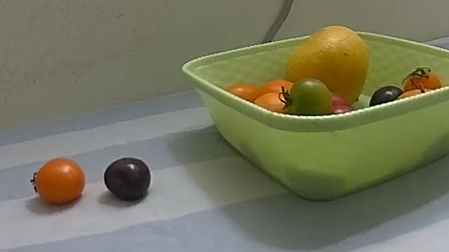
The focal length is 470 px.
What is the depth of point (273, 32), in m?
0.487
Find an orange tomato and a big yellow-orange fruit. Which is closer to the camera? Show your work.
Orange tomato: pixel (58, 183), depth ≈ 27.4 cm
Big yellow-orange fruit: pixel (331, 55), depth ≈ 31.0 cm
Depths: 27.4 < 31.0
Closer to the camera: orange tomato
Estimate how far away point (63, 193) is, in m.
0.276
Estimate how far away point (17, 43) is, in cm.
43.6
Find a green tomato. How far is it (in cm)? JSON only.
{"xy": [310, 98], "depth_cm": 25.4}
